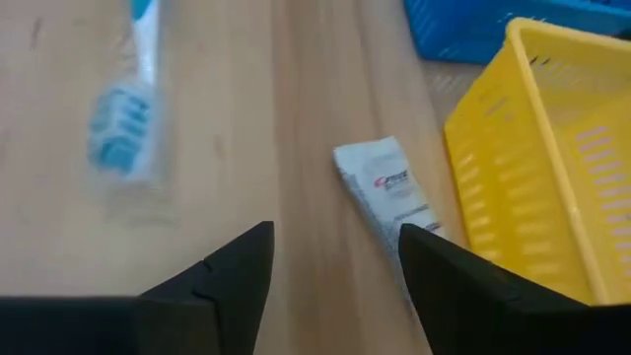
the yellow basket near 537,127 distance from viewpoint:
10.9 cm
the small white toothpaste tube near 373,166 z distance from camera:
13.7 cm
finger alignment to the yellow basket near 537,127:
Right by 6.6 cm, then up by 3.4 cm
